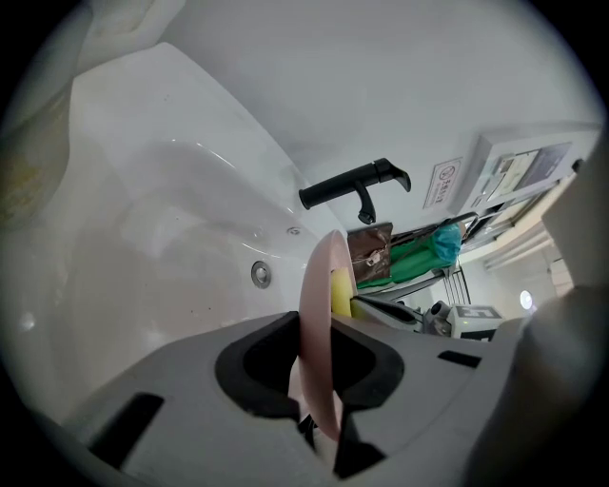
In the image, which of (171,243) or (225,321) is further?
(225,321)

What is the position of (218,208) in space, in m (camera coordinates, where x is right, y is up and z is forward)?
(-0.127, 0.050, 0.191)

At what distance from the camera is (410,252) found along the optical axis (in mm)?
727

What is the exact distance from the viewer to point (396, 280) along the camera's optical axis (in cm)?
76.2

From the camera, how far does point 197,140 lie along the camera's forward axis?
0.109 meters

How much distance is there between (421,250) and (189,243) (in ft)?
3.276

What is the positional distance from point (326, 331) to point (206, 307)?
18.5 centimetres

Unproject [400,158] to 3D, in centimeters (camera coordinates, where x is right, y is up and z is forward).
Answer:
(24.9, 22.0, 30.3)

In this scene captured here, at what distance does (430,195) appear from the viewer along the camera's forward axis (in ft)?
1.430

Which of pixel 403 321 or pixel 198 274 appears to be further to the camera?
pixel 198 274

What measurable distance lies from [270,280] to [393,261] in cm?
71.9

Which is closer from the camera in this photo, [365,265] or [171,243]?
[171,243]

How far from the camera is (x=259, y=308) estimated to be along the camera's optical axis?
10.40 inches

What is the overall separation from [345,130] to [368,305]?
32.0 cm

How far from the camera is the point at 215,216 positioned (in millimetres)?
201

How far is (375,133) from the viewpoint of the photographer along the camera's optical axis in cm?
24.8

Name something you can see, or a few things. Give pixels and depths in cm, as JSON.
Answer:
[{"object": "plate", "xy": [320, 276], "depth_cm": 10.0}]

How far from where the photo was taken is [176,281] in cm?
14.6
